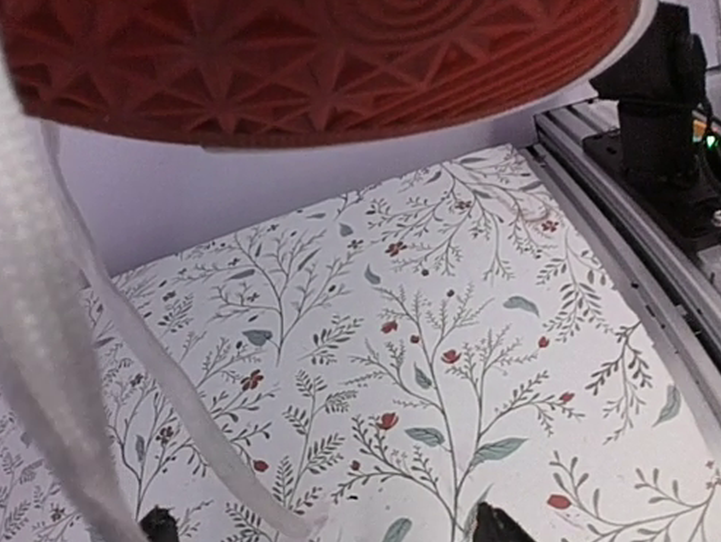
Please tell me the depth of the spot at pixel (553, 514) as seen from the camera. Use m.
approx. 0.192 m
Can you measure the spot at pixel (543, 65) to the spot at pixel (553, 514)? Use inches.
approx. 7.4 in
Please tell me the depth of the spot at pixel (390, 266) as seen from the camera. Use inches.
approx. 15.8 in
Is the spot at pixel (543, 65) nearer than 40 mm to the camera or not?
no
